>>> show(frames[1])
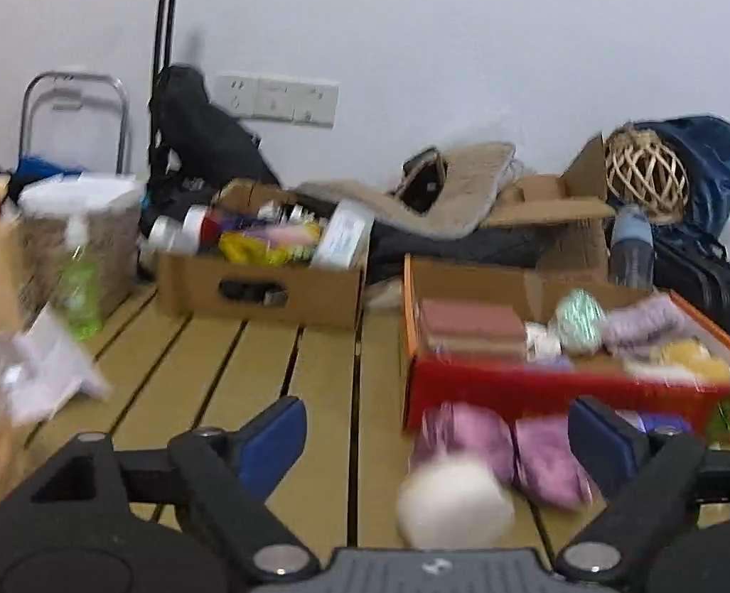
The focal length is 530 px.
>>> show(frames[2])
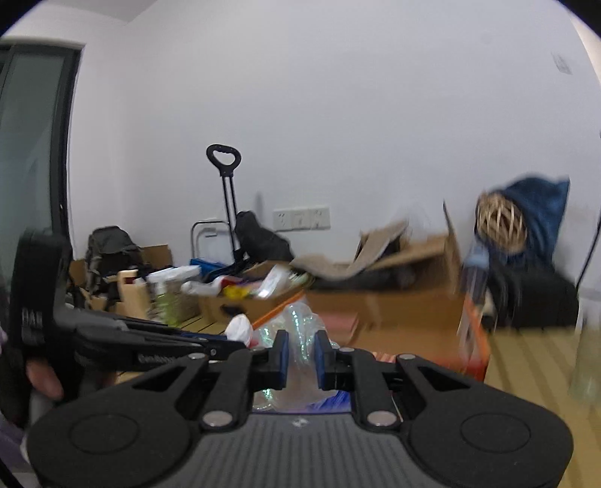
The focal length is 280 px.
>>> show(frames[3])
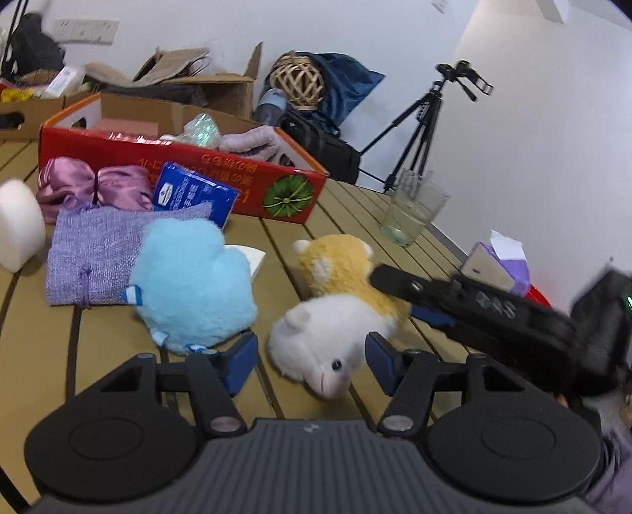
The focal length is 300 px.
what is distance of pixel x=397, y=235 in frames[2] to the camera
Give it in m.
Roughly 0.740 meters
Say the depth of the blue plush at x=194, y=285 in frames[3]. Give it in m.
Roughly 0.154 meters
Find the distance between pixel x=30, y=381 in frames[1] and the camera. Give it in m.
Roughly 0.374 meters
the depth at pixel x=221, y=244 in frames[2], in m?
Roughly 1.360 meters
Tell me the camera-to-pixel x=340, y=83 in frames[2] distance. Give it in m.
Roughly 0.948 meters
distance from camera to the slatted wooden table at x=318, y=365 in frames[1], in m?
Roughly 0.476 meters
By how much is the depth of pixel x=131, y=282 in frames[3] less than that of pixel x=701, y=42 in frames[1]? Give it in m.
0.816 meters
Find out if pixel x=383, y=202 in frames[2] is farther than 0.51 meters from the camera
Yes
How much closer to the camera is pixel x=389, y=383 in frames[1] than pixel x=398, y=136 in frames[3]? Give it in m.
0.825 meters
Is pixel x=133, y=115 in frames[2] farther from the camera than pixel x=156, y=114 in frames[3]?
Yes
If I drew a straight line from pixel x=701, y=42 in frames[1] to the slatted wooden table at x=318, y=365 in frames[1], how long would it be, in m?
Roughly 1.159 meters
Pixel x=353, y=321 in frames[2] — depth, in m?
Roughly 0.494 meters
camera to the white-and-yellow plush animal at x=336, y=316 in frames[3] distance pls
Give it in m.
Roughly 0.170 meters
